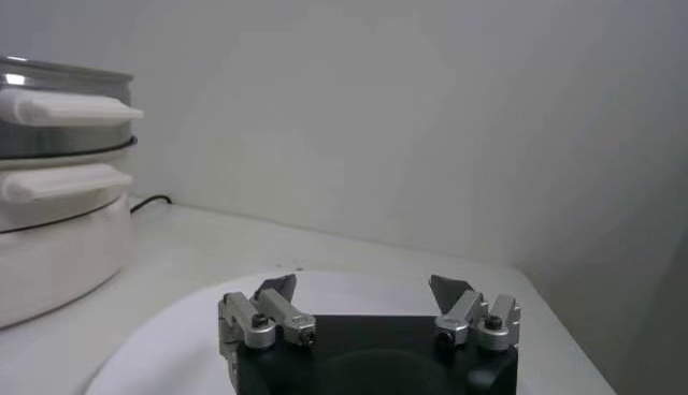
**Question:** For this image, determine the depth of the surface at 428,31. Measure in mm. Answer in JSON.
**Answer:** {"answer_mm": 514}

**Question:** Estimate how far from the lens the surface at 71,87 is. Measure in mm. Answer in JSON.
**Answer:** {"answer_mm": 300}

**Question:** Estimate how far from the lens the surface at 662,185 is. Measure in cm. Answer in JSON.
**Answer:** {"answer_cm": 51.5}

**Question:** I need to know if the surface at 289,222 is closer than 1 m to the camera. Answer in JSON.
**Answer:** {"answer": true}

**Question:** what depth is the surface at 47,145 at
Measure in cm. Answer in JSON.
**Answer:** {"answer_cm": 28.8}

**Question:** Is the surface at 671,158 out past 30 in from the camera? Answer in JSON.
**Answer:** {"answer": false}

